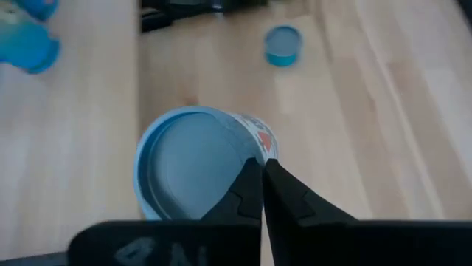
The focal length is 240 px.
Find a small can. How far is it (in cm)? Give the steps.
Location: (284, 45)
Endpoints: (283, 26), (283, 66)
Size in pixels = 66 - 26 = 40 px
Real size ≈ 7.0 cm
Depth = focal length × real size / size in pixels = 240 × 7.0 / 40 = 42.0 cm
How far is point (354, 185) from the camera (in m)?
0.354
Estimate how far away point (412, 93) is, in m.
0.380
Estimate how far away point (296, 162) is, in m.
0.377
